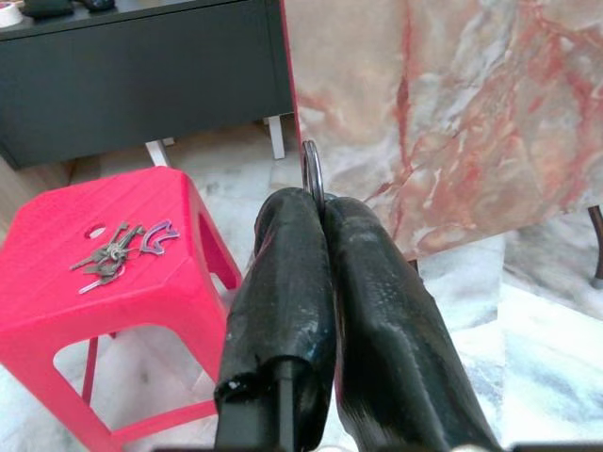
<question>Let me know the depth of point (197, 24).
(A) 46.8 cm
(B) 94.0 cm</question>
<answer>B</answer>
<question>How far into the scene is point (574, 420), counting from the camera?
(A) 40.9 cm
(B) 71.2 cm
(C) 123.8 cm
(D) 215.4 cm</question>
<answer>B</answer>
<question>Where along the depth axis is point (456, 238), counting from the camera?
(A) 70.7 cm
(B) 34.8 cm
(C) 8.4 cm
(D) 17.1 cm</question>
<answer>A</answer>
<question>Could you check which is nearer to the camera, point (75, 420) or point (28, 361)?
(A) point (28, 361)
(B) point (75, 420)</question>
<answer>A</answer>
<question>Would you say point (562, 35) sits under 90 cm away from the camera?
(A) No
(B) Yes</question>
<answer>B</answer>
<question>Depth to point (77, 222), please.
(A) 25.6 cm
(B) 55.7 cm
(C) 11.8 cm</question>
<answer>B</answer>
